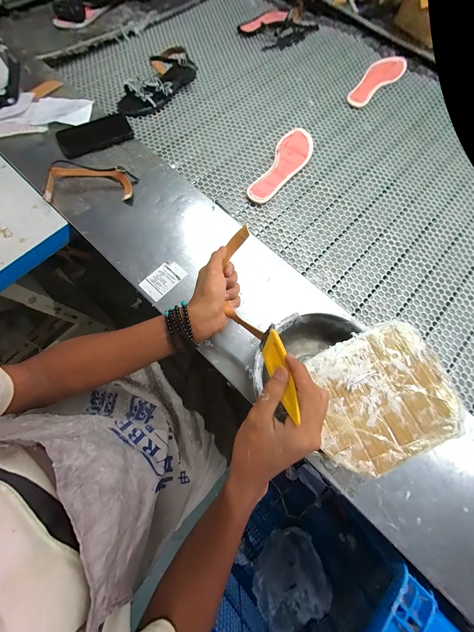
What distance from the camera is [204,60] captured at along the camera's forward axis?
652mm

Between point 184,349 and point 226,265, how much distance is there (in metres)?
0.144

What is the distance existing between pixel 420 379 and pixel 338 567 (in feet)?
3.280

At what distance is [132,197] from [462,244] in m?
0.741

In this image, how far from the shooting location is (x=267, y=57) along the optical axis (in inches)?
26.88

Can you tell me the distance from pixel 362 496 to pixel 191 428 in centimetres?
31.7

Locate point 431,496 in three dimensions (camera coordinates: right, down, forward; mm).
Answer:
(295, 273, 333)

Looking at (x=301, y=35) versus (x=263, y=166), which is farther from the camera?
(x=301, y=35)

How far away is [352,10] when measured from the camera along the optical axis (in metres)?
0.729

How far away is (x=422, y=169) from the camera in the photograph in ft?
1.841

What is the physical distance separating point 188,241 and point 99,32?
75.3 centimetres

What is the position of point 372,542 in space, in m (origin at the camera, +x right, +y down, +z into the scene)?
(0.502, 0.843, 0.817)

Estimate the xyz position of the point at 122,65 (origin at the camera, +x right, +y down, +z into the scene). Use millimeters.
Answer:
(-350, -765, 672)

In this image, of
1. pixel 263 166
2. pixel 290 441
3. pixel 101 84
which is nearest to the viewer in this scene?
pixel 290 441

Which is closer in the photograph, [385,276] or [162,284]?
[162,284]

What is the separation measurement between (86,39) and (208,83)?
0.363 m

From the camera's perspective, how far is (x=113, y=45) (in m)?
0.657

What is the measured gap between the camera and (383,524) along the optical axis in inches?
12.50

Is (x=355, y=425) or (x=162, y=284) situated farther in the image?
(x=162, y=284)

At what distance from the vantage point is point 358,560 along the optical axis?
0.809m

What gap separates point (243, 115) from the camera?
1.943ft

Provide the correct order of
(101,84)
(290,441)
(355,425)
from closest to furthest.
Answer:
1. (290,441)
2. (355,425)
3. (101,84)

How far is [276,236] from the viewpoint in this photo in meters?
0.488
